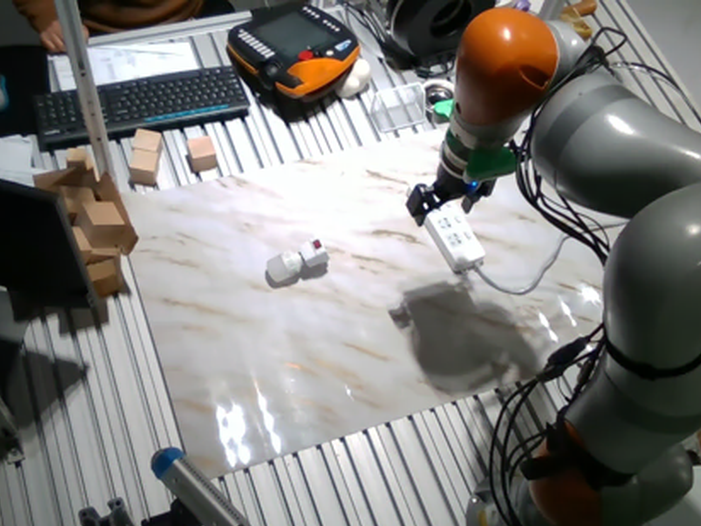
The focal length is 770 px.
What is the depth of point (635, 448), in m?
0.88
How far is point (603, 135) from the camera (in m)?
0.82
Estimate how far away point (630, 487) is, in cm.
92.0
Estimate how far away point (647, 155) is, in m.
0.81
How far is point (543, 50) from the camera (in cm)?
95.7
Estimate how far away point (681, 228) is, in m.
0.70
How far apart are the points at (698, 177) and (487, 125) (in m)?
0.33
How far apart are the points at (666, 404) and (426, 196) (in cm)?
53.5
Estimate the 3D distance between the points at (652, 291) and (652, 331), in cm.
4.8
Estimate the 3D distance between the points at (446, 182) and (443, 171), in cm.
2.0
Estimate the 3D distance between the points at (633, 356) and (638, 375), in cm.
3.3
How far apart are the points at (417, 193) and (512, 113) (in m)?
0.26
